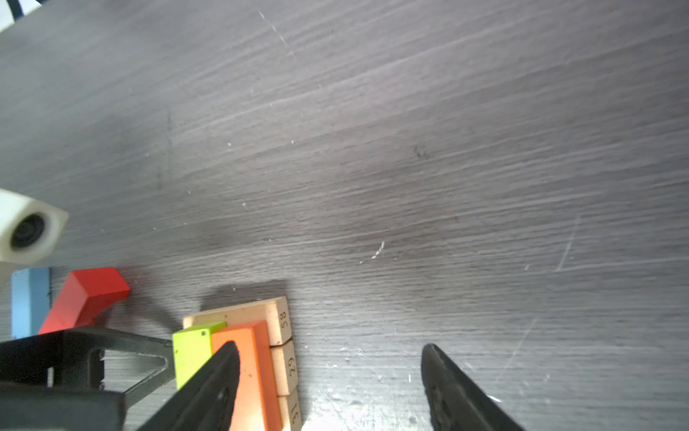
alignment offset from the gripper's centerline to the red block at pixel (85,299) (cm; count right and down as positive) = [-18.4, 4.6]
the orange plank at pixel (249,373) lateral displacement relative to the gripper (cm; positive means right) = -2.9
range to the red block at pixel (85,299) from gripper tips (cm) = 20.5
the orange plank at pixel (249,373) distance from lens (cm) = 8.6
